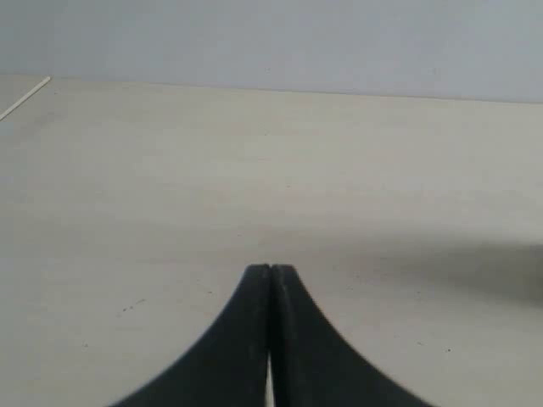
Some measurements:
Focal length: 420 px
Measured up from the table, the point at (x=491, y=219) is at 0.0 centimeters.
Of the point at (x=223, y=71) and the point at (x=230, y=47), the point at (x=230, y=47) is higher.
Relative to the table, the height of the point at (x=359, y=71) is 4.2 centimeters.
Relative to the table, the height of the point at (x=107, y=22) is 9.4 centimeters.
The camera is 26.9 centimeters above the table.
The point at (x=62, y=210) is 0.0 centimeters above the table.
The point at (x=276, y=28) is 9.9 centimeters above the table.
